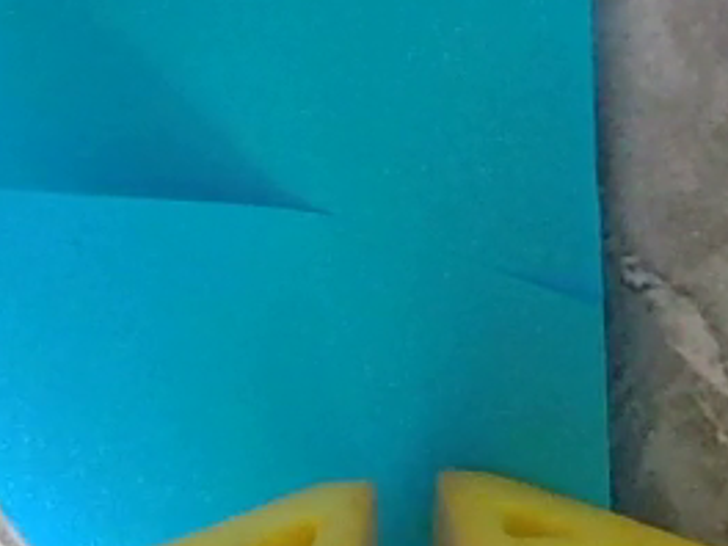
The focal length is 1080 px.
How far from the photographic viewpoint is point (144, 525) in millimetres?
122

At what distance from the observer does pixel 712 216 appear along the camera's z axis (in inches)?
2.92

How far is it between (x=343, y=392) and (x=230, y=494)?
2.1 centimetres

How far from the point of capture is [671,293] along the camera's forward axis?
78 mm

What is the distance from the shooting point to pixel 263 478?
0.352 ft

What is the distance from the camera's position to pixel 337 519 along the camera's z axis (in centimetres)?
8.4

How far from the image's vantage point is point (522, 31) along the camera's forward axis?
0.077m

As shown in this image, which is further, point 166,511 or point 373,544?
point 166,511

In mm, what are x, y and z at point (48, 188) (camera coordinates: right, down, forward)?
(-34, -9, 116)

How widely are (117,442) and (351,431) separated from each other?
3.3 centimetres

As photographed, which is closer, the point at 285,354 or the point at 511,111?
the point at 511,111

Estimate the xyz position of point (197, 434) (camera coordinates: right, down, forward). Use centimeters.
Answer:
(-1.7, 1.6, 11.2)

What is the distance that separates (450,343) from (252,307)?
0.022 metres

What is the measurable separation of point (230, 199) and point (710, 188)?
0.148 feet

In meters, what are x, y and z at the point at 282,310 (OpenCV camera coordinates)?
(-0.007, 0.003, 0.100)

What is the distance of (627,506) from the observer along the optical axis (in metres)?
0.086

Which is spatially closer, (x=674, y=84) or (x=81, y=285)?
(x=674, y=84)

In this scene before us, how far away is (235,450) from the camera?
0.109 m

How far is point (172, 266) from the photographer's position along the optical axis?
0.107 metres

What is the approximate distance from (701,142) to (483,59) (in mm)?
17

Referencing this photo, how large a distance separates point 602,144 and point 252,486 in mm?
51
